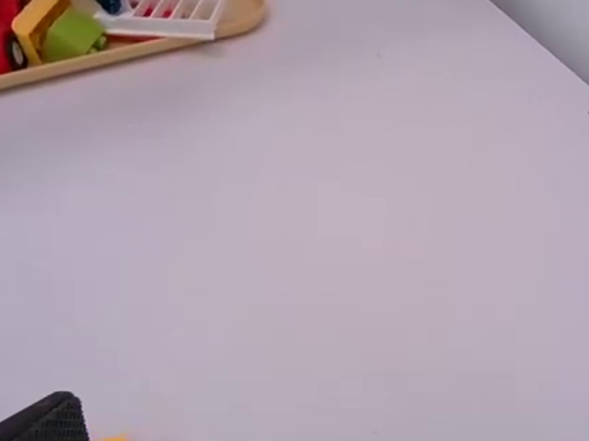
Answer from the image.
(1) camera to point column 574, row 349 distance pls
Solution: 26.8 cm
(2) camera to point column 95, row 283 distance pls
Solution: 30.9 cm
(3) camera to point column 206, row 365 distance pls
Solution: 27.5 cm
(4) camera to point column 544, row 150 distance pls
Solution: 35.7 cm
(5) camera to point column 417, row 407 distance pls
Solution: 25.5 cm
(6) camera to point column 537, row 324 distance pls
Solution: 27.8 cm
